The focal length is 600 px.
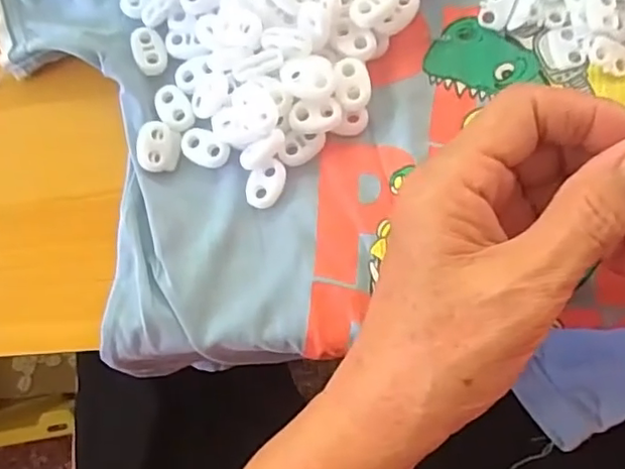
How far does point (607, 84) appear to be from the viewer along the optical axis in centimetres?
26.4

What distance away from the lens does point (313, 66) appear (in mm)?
260

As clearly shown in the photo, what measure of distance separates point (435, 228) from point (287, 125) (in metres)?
0.095

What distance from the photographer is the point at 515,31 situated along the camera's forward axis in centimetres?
27.0

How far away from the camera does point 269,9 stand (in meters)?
0.262

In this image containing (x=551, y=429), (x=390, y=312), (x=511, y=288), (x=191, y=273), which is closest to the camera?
(x=511, y=288)

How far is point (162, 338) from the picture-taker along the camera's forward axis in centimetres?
25.7

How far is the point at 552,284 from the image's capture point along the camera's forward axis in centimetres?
18.3

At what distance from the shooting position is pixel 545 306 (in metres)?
0.182

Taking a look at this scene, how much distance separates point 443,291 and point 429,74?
120 mm

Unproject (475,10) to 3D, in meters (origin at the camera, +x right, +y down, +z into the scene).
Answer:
(0.070, -0.097, 0.274)

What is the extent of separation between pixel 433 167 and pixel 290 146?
0.083 m

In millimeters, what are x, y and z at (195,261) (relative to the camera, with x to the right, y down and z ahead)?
(-52, 12, 259)

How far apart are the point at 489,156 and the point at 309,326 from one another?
0.335 ft

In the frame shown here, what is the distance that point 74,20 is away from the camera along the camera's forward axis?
11.04 inches

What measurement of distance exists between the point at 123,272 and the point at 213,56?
0.105 meters

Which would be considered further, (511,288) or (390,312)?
(390,312)

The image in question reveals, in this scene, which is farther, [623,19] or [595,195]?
[623,19]

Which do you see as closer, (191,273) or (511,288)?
(511,288)

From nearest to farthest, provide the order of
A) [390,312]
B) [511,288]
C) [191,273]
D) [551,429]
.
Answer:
[511,288] < [390,312] < [191,273] < [551,429]

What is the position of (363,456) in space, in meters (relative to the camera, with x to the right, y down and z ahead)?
(0.017, 0.074, 0.200)

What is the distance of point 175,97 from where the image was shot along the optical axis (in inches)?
10.69
